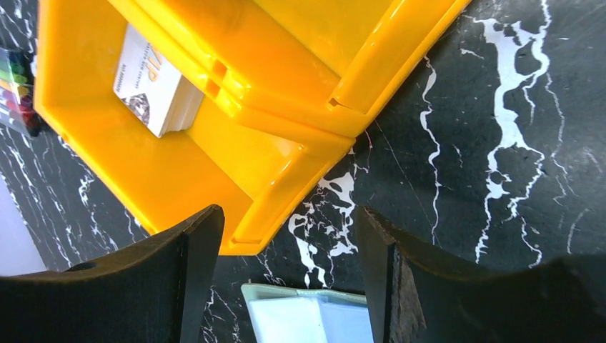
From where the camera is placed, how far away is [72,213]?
0.431 m

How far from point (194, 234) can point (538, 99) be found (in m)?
0.162

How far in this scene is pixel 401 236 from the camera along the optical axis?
0.099 m

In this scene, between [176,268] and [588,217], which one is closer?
[176,268]

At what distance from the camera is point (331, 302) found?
242 mm

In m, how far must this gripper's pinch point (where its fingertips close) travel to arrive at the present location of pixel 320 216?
0.081

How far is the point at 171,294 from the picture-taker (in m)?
0.089

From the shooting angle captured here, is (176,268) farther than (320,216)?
No

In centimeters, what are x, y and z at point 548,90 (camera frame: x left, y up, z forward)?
(-11.2, 3.9, 14.0)

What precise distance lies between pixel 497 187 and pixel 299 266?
15.6cm

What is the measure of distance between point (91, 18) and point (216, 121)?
0.097 meters

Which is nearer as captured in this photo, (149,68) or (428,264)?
(428,264)

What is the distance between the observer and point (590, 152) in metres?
0.141

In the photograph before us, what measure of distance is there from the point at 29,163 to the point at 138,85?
357mm

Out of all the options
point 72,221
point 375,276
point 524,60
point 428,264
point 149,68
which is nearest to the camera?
point 428,264

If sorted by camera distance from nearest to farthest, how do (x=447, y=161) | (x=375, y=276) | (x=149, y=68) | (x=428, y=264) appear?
1. (x=428, y=264)
2. (x=375, y=276)
3. (x=447, y=161)
4. (x=149, y=68)

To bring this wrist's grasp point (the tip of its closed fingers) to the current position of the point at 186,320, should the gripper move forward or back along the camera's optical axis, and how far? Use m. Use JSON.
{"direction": "back", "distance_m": 0.050}

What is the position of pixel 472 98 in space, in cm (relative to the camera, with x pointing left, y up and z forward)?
(-8.6, 3.8, 15.6)

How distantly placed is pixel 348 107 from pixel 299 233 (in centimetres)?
12.5

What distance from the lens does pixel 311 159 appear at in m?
0.165

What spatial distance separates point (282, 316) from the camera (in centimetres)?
26.5

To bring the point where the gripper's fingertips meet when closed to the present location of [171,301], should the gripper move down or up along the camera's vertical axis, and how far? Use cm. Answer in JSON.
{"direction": "down", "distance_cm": 1.9}

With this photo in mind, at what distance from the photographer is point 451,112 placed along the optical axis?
16.2cm

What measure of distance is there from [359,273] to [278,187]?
0.331 feet

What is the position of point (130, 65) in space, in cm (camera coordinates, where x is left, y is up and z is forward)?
(12.3, 7.8, 21.8)

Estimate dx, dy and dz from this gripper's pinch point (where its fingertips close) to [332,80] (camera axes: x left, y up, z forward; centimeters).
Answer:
(-2.4, 7.1, 2.5)

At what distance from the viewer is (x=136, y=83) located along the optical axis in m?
0.223
